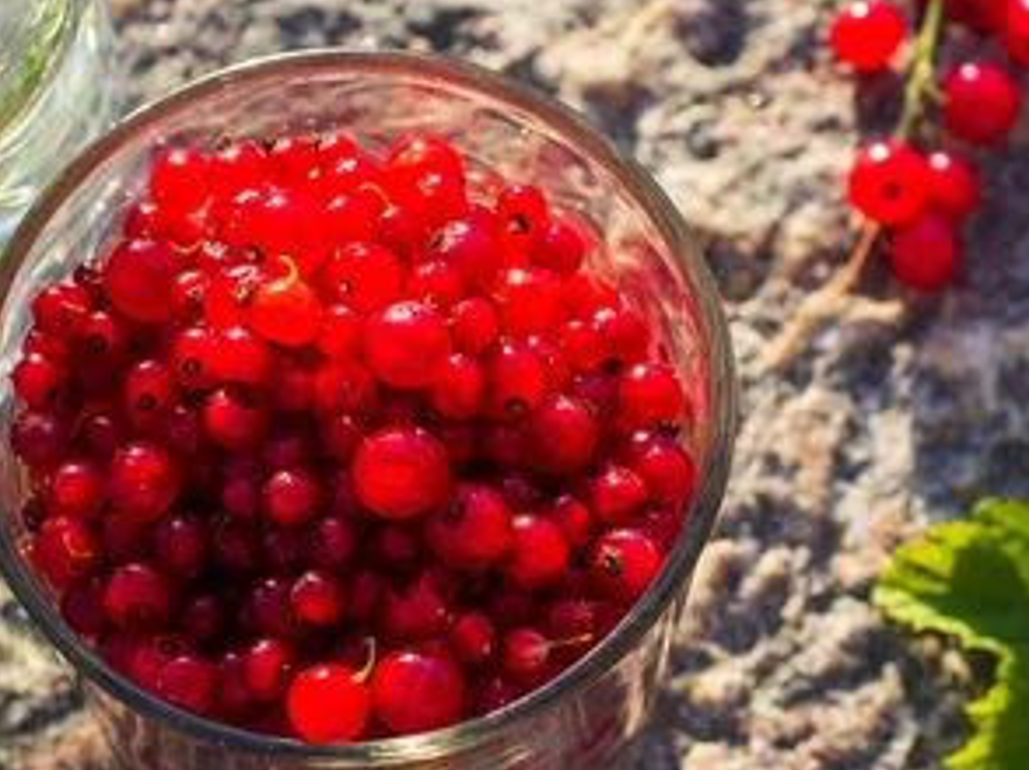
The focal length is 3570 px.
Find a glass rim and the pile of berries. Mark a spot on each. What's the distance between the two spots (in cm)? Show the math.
Glass rim: at (397, 71), depth ≈ 40.2 cm
Pile of berries: at (344, 439), depth ≈ 37.4 cm
Offset across the image ≈ 4.1 cm
Depth offset = 40.2 - 37.4 = 2.8 cm
Total distance = √(offset across the image² + depth offset²) = √(4.1² + 2.8²) = 5.0 cm
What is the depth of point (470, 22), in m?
0.474
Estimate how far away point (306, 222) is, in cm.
37.9
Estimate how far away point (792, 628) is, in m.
0.443
